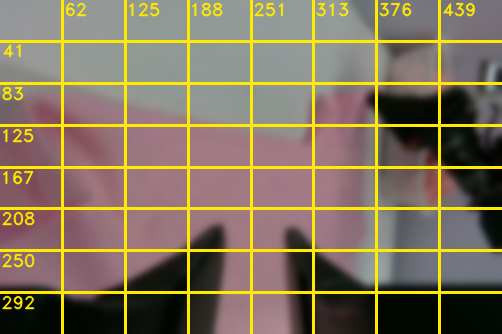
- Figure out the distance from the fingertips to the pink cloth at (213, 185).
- About 15.3 centimeters straight-line.
